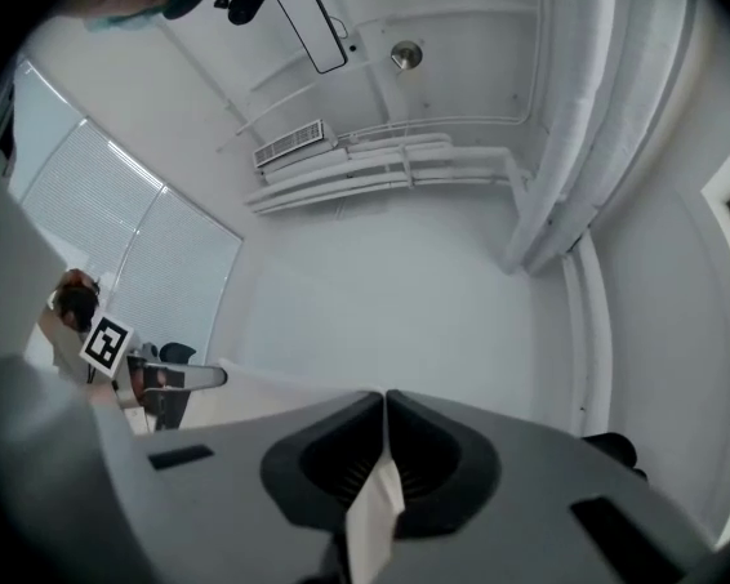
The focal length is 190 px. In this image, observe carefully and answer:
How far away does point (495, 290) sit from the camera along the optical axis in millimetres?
1268

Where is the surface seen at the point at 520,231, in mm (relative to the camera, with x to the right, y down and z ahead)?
(885, -354, 890)

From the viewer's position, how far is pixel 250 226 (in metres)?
2.38

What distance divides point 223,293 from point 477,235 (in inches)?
108.08

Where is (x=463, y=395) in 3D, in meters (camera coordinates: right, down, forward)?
(0.652, 0.699, 1.114)

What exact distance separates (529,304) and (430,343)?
2.632 ft

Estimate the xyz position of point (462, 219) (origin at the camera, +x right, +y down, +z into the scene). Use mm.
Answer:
(878, -665, 1580)

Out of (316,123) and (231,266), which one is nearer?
(316,123)

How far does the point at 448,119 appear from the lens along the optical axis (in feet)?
4.06

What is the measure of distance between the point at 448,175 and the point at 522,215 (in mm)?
834

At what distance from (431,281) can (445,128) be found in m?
1.47

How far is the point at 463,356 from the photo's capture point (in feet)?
3.96

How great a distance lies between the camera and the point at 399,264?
5.414 feet

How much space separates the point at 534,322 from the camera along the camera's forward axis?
1.08 metres

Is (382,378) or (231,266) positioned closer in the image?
(382,378)

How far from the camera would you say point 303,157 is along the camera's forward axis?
1.69 metres

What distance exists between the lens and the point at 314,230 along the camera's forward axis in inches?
88.52

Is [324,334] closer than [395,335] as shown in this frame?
No

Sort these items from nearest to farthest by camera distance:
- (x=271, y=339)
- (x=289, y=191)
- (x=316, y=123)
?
1. (x=316, y=123)
2. (x=271, y=339)
3. (x=289, y=191)

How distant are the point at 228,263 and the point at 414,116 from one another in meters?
2.59

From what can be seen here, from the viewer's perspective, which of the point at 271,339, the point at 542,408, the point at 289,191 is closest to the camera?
the point at 542,408

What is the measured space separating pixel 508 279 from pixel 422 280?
2.248 feet

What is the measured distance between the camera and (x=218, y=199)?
1.94 m
